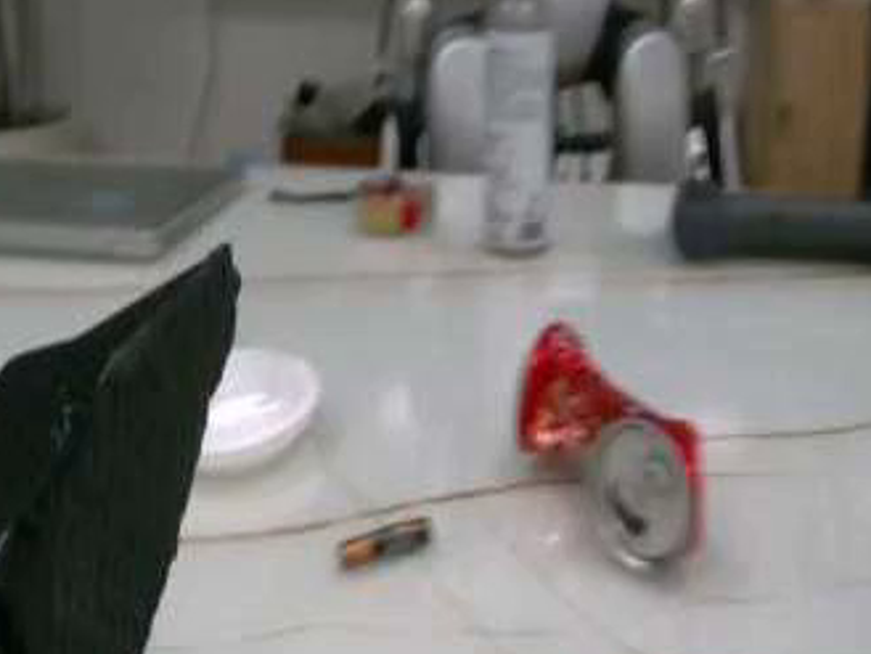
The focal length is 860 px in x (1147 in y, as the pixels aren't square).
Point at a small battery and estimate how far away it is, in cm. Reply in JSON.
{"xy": [379, 546], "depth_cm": 38.4}
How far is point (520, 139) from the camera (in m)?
0.670
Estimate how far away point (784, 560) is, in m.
0.392
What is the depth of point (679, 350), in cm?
56.5
